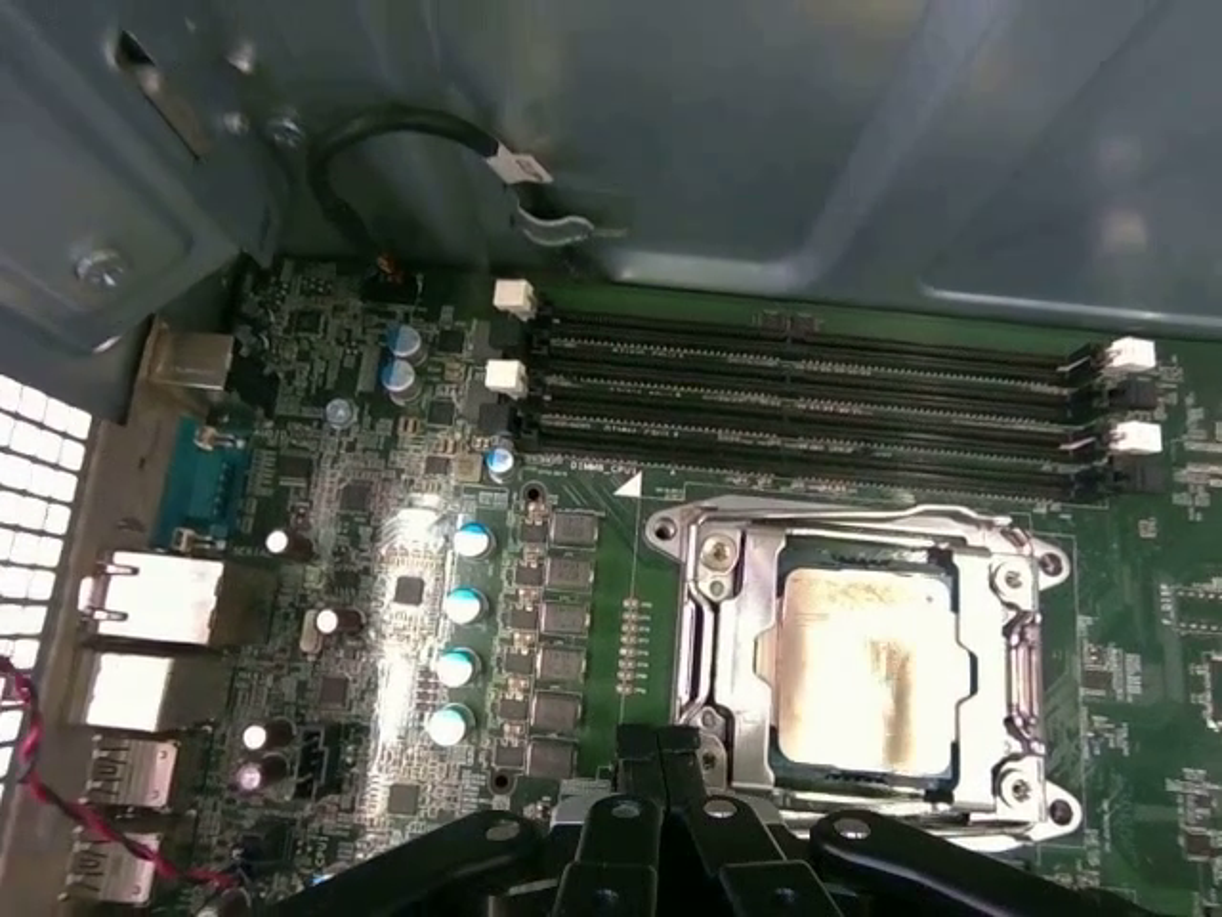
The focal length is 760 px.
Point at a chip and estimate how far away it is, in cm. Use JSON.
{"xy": [575, 530], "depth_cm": 17.5}
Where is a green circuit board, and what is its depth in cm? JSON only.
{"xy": [1135, 619], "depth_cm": 18.0}
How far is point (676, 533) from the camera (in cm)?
18.1
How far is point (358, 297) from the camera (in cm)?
19.4
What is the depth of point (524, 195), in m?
0.166
